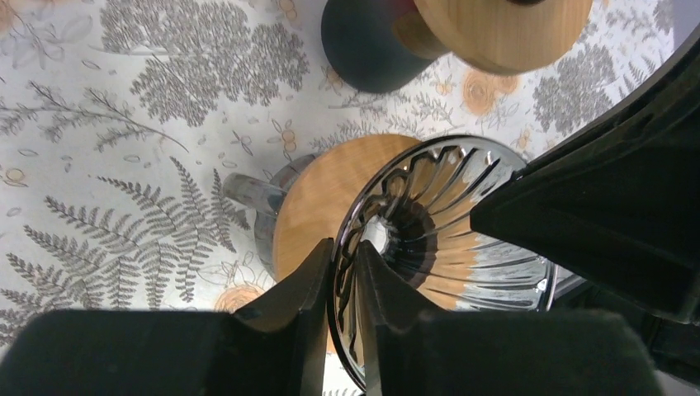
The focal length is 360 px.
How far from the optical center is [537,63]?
173 millimetres

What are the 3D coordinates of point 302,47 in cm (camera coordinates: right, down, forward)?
(-3.7, -11.7, 26.7)

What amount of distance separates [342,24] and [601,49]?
1.173 feet

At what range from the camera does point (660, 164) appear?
105 millimetres

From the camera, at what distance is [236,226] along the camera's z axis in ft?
0.839

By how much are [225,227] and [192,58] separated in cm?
11.6

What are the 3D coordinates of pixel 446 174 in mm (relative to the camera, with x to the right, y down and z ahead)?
(42, -12, 160)

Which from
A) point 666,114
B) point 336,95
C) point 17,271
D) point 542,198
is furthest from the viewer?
point 336,95

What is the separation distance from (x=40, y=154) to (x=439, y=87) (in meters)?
0.298

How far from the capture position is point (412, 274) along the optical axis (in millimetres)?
194

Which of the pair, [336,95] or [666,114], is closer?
[666,114]

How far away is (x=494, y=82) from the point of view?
35.2 centimetres

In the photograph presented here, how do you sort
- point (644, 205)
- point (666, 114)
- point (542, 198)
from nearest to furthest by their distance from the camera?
point (666, 114) → point (644, 205) → point (542, 198)

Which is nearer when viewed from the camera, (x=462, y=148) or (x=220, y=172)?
(x=462, y=148)

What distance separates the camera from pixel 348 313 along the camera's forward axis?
13.1cm

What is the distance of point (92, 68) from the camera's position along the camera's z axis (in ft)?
0.697

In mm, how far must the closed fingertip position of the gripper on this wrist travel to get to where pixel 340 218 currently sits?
34

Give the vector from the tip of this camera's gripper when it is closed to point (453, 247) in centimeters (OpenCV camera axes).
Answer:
(5.6, 0.6, 4.0)

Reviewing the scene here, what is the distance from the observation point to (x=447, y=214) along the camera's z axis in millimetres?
178

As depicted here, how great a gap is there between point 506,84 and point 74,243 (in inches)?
15.17

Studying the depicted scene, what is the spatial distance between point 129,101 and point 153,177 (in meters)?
0.050

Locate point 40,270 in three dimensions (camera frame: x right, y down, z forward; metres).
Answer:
(-0.185, 0.041, 0.209)

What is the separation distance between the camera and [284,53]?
0.857 ft

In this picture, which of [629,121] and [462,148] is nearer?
[629,121]

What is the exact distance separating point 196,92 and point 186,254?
0.110 meters

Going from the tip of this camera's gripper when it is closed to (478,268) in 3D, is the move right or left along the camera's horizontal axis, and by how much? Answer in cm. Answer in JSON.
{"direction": "right", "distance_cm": 6.9}

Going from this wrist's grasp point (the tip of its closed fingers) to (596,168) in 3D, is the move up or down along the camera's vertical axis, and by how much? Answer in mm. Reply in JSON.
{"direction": "up", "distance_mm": 30}
